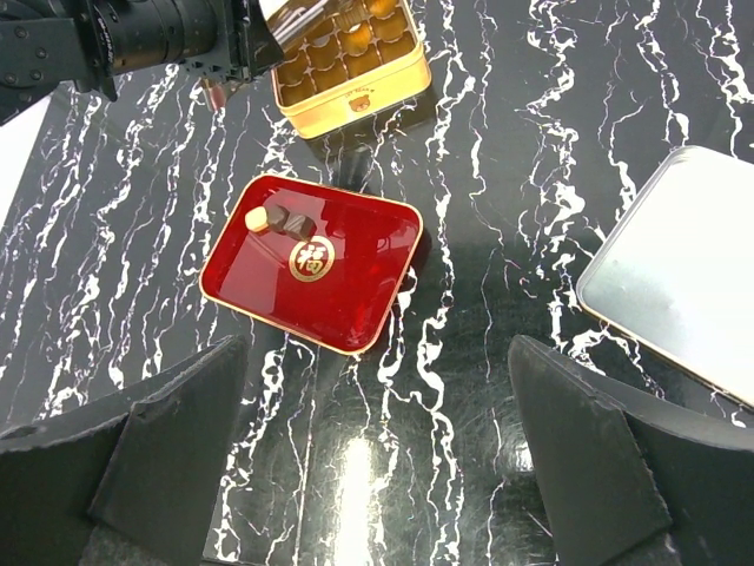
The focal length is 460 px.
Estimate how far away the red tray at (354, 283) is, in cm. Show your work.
True span ~ 16.8 cm
Edges: (282, 328), (338, 188)
Span in the image = sqrt((338 - 282)**2 + (328 - 188)**2) = 151 px
Depth = focal length * true span / span in the image = 460 * 16.8 / 151 = 51.2 cm
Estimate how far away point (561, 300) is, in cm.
42.0
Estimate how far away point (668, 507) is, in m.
0.067
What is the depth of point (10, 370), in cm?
61.7
